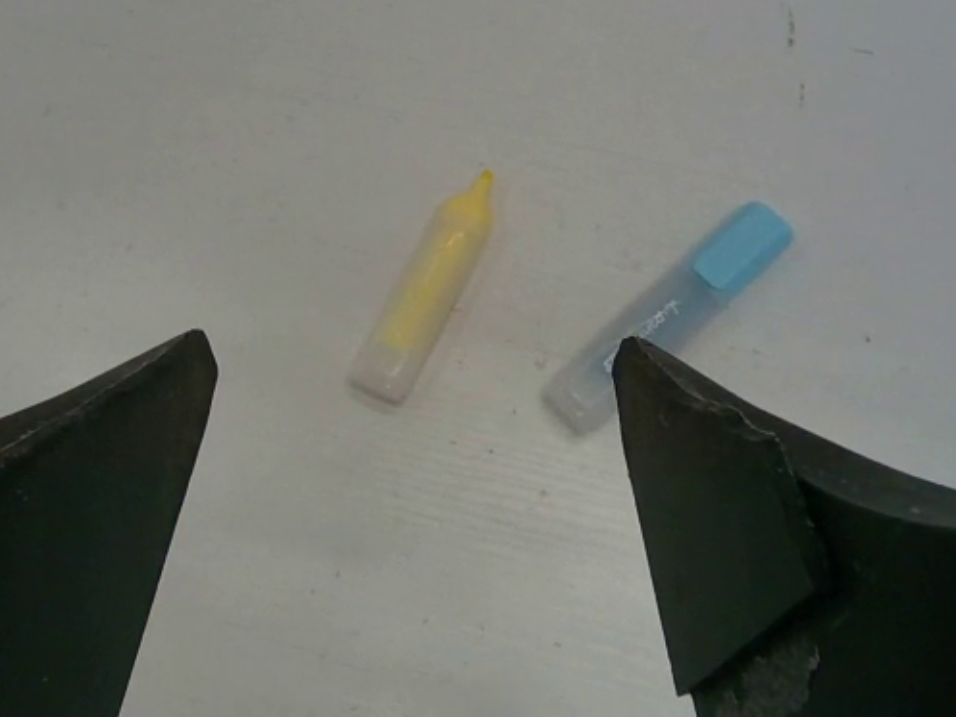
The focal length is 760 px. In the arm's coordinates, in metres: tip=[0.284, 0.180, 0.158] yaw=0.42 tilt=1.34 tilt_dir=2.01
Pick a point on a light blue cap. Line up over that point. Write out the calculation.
Light blue cap: at (756, 233)
Where the gripper would land: (455, 484)
Gap right in the image ≈ 0.119 m
Gap up in the image ≈ 0.092 m
Image right, in the arm's axes = (cos(yaw), sin(yaw)) = (cos(0.42), sin(0.42)) = (0.913, 0.408)
Image up, in the arm's axes = (-sin(yaw), cos(yaw)) = (-0.408, 0.913)
Move = gap right * image right + gap up * image up = 0.119 * (0.913, 0.408) + 0.092 * (-0.408, 0.913) = (0.071, 0.133) m
Goal = tip + move = (0.284, 0.180) + (0.071, 0.133) = (0.355, 0.313) m
Distance to move = sqrt(0.071^2 + 0.133^2) = 0.151 m
Lined up already (within 0.02 m)? 0.151 >= 0.02, so no
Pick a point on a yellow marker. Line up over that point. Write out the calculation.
Yellow marker: at (401, 339)
Where the gripper would land: (455, 484)
Gap right in the image ≈ -0.020 m
Gap up in the image ≈ 0.053 m
Image right, in the arm's axes = (cos(yaw), sin(yaw)) = (cos(0.42), sin(0.42)) = (0.913, 0.408)
Image up, in the arm's axes = (-sin(yaw), cos(yaw)) = (-0.408, 0.913)
Move = gap right * image right + gap up * image up = -0.020 * (0.913, 0.408) + 0.053 * (-0.408, 0.913) = (-0.040, 0.040) m
Goal = tip + move = (0.284, 0.180) + (-0.040, 0.040) = (0.244, 0.220) m
Distance to move = sqrt((-0.040)^2 + 0.040^2) = 0.057 m
Lined up already (within 0.02 m)? 0.057 >= 0.02, so no
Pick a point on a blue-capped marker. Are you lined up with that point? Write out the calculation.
Blue-capped marker: at (670, 310)
Where the gripper would land: (455, 484)
Gap right in the image ≈ 0.083 m
Gap up in the image ≈ 0.063 m
Image right, in the arm's axes = (cos(yaw), sin(yaw)) = (cos(0.42), sin(0.42)) = (0.913, 0.408)
Image up, in the arm's axes = (-sin(yaw), cos(yaw)) = (-0.408, 0.913)
Move = gap right * image right + gap up * image up = 0.083 * (0.913, 0.408) + 0.063 * (-0.408, 0.913) = (0.050, 0.091) m
Goal = tip + move = (0.284, 0.180) + (0.050, 0.091) = (0.334, 0.271) m
Distance to move = sqrt(0.050^2 + 0.091^2) = 0.104 m
Lined up (within 0.02 m)? 0.104 >= 0.02, so no
